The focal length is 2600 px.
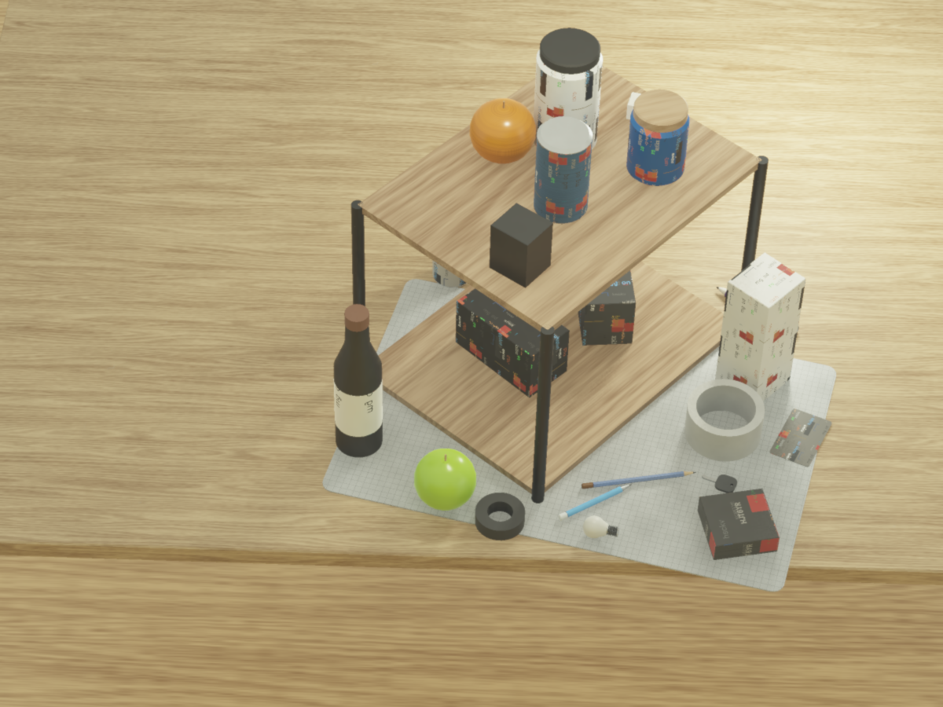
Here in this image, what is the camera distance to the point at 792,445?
3.315 meters

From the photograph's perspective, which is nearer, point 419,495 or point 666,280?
point 419,495

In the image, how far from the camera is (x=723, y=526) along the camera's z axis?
318.5cm

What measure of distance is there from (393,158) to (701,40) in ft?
1.727

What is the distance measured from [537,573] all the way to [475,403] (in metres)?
1.077

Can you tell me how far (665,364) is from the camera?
11.137ft

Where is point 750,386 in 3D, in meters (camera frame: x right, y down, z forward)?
(0.358, 0.043, 3.338)

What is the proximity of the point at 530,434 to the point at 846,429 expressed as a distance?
40.7 cm

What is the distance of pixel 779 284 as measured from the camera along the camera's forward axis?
10.668ft

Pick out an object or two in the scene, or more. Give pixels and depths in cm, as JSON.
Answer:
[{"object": "pen", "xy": [592, 502], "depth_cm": 323.6}, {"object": "can", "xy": [563, 170], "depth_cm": 308.0}]

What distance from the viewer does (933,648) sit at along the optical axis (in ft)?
14.032

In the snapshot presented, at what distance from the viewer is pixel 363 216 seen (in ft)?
10.420

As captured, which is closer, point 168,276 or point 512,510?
point 512,510

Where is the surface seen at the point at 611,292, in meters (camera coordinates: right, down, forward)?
(0.182, -0.079, 3.375)

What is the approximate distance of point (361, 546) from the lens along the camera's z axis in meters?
3.191

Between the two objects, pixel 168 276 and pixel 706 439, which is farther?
pixel 168 276

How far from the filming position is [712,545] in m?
3.180

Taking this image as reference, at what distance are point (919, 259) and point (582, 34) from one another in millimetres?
674
